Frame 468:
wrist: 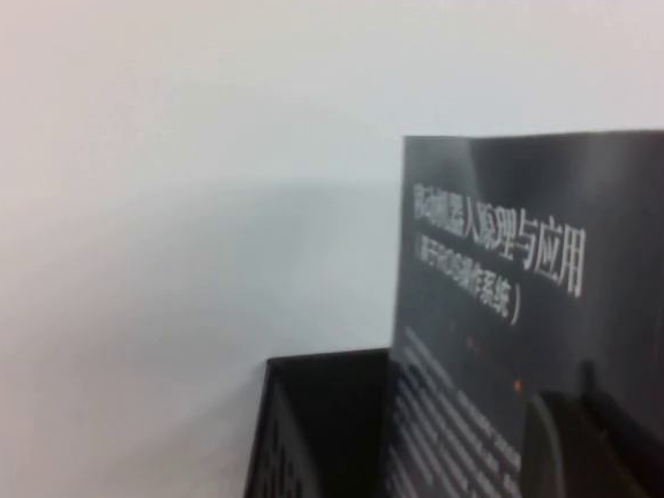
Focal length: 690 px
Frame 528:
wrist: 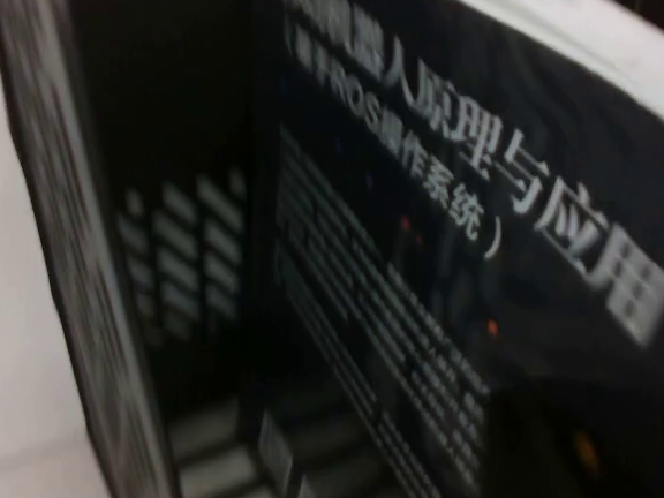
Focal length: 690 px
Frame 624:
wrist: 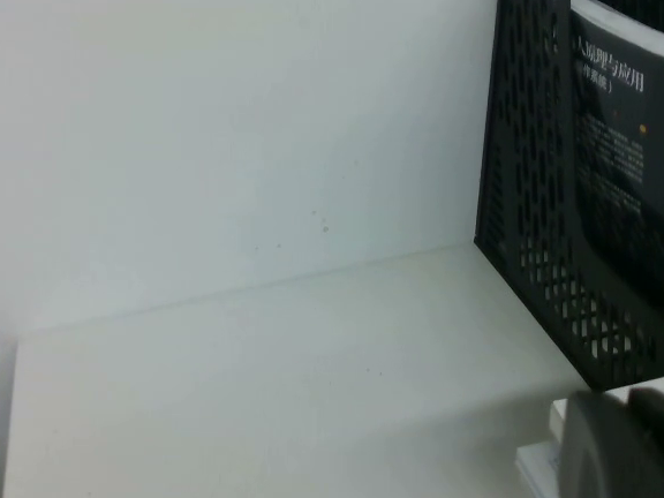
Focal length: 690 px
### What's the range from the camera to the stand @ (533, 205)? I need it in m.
~0.575 m

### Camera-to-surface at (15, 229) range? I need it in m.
~0.543 m

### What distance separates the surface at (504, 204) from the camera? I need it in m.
~0.621 m

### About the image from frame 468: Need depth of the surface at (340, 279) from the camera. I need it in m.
~0.379 m

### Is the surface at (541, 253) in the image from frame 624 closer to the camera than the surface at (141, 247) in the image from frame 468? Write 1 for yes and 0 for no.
0

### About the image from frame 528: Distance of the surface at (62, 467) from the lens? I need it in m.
~0.333 m

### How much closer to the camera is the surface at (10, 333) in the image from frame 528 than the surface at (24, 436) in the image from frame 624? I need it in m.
0.173 m

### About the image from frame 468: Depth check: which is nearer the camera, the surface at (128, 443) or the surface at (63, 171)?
the surface at (63, 171)

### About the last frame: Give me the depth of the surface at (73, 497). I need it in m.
~0.467 m

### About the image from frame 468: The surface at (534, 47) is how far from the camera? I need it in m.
~0.360 m

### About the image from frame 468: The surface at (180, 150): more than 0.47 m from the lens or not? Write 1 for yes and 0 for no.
0

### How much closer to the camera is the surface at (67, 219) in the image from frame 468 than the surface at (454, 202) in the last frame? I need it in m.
0.341 m

